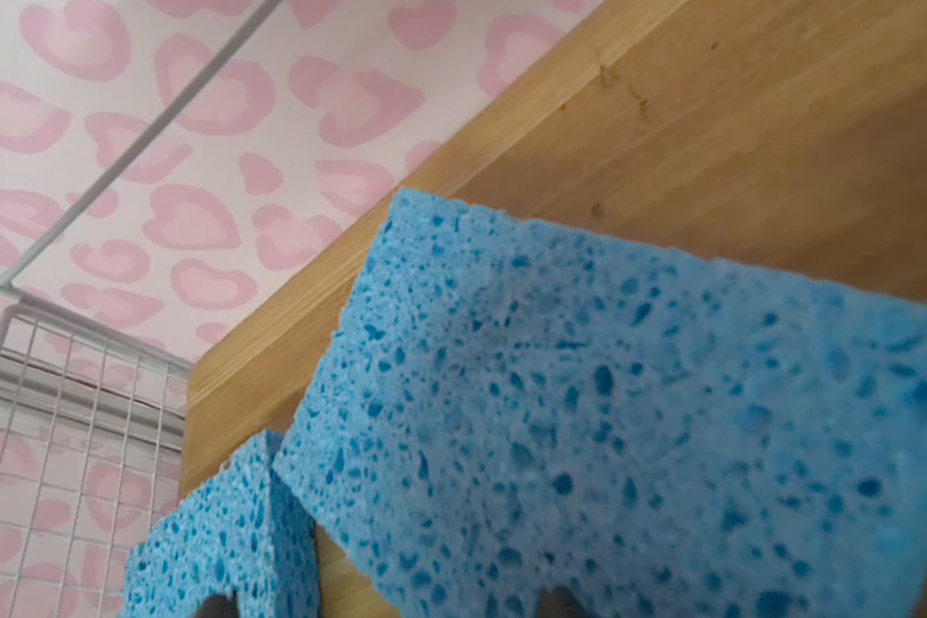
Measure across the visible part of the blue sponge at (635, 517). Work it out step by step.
Real size ≈ 12.6 cm
Edge pixels: (291, 430), (919, 589)
Size in pixels = sqrt((919 - 291)^2 + (589 - 430)^2) = 648 px
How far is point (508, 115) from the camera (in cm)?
17.9
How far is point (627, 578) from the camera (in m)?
0.094
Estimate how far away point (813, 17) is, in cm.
12.4
